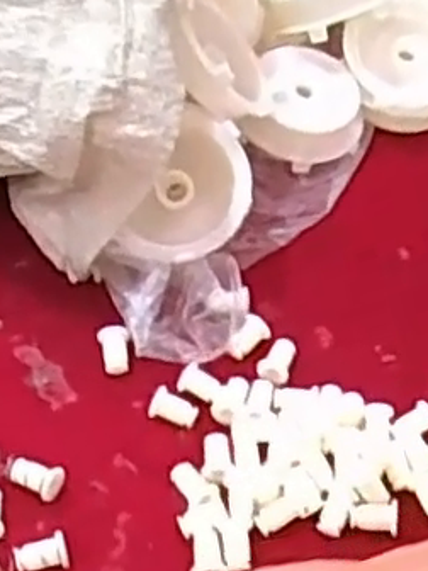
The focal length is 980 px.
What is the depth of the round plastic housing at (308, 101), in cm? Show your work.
Endpoints: (237, 122), (364, 122)
True size ≈ 5.5 cm
Size in pixels = 364 − 237 = 127 px
Depth = focal length × true size ÷ size in pixels = 980 × 5.5 ÷ 127 = 42.4 cm
